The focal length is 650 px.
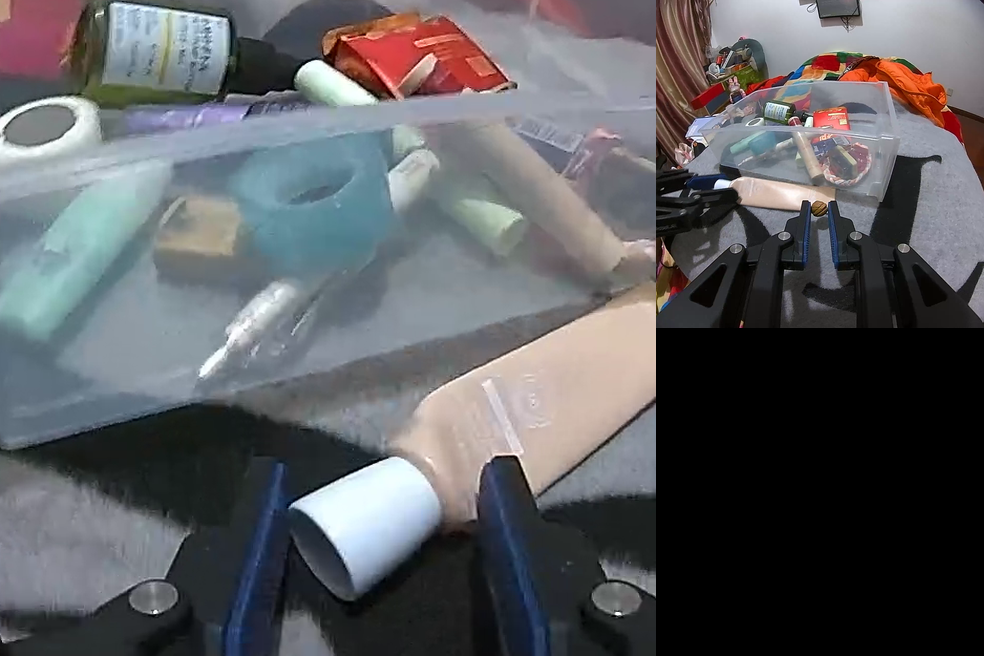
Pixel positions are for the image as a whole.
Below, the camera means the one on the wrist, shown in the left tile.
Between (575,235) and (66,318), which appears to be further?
(575,235)

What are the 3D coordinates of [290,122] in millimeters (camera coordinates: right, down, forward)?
(-7, -34, 102)

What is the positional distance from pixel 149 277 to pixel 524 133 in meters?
0.077

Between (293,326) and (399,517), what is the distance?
4.7 cm

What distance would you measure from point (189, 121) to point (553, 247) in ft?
0.386

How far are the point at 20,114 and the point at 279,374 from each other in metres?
0.125

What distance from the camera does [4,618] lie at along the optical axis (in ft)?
0.361

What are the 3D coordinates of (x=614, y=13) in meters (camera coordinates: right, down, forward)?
(0.119, -0.134, 0.230)

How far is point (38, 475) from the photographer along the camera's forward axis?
0.133 meters

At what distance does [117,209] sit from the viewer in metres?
0.100

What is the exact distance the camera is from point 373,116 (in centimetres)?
10.6

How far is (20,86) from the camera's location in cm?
21.5

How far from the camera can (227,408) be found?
0.491 feet

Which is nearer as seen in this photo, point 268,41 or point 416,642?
point 416,642

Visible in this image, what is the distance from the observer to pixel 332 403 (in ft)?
0.502

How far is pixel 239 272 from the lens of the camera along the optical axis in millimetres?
121

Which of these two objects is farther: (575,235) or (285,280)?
(575,235)
